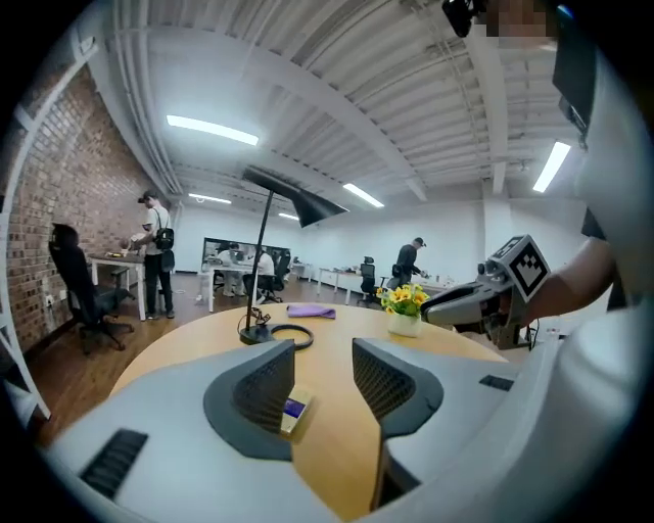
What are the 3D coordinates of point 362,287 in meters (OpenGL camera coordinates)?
(0.856, -0.632, -3.734)

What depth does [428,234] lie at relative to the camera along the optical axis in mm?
3262

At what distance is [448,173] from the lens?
240.1 cm

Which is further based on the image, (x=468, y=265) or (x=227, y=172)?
(x=227, y=172)

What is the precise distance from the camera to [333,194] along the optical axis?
4070 mm

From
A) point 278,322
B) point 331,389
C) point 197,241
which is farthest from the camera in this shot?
point 197,241

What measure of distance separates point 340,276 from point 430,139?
4.575m

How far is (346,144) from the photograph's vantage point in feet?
7.433

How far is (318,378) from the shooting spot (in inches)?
10.71

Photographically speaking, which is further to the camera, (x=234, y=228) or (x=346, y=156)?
(x=234, y=228)

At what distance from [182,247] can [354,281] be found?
5.894 meters

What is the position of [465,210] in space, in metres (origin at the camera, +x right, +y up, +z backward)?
(2.958, 1.092, -2.604)

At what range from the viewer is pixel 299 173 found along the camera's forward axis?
9.960ft

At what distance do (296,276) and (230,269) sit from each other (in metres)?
3.869

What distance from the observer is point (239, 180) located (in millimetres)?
3488

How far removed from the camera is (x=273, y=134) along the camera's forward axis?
6.870ft

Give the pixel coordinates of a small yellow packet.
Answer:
(295,411)

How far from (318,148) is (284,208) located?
3335 mm
